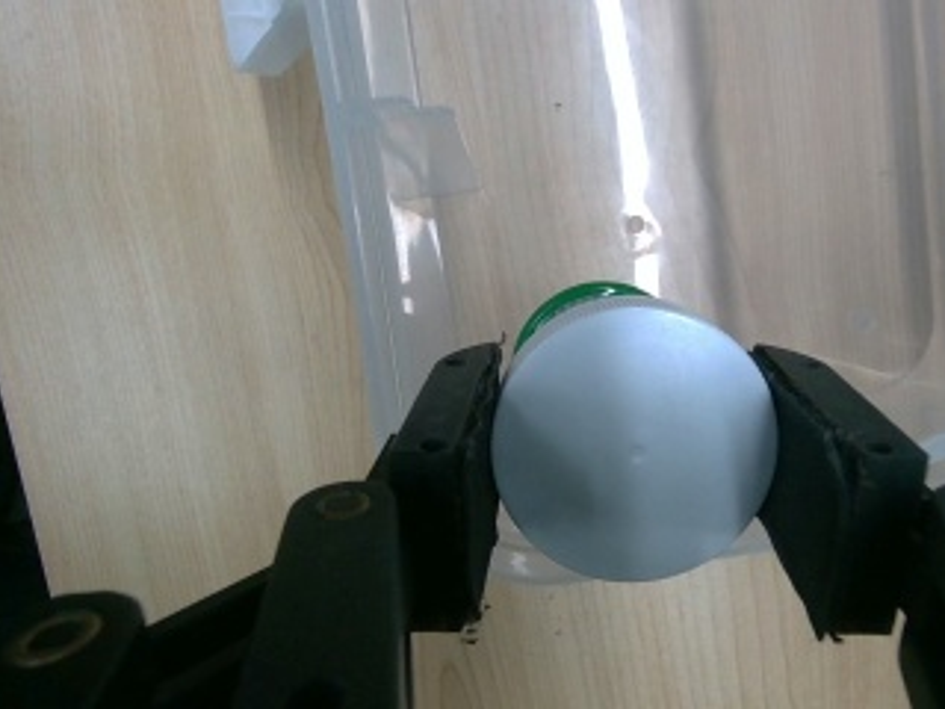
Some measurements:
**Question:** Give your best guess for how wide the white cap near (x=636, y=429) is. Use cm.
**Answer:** 3.9

